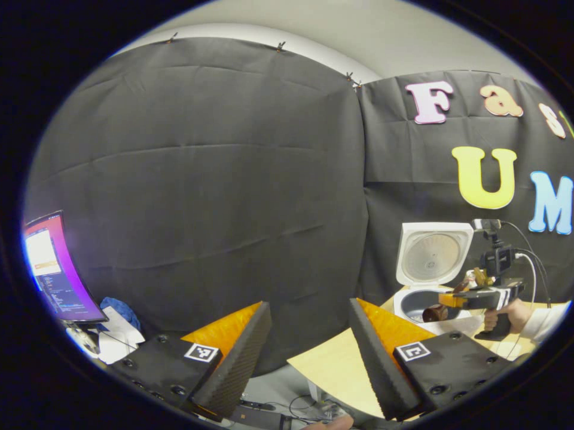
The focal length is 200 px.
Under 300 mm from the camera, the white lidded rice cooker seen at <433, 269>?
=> nope
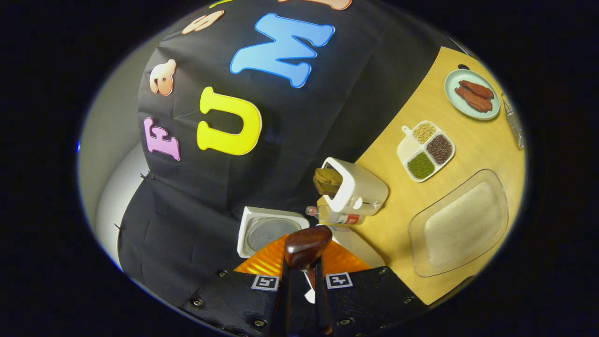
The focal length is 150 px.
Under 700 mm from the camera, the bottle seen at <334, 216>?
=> yep
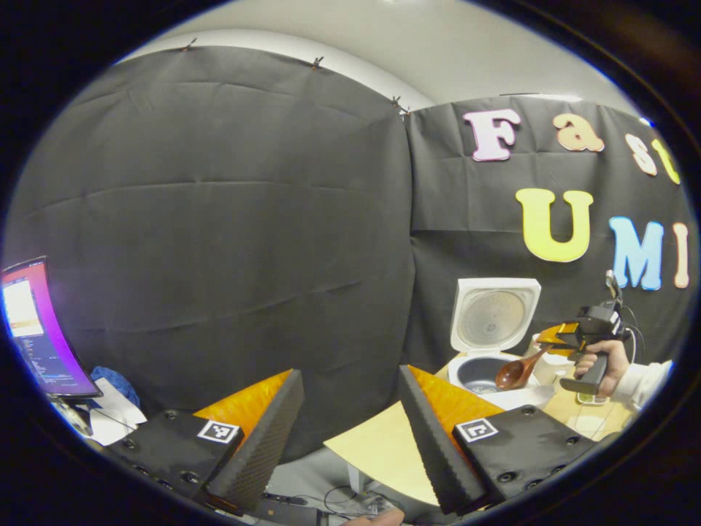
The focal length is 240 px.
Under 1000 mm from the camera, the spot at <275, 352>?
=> yep
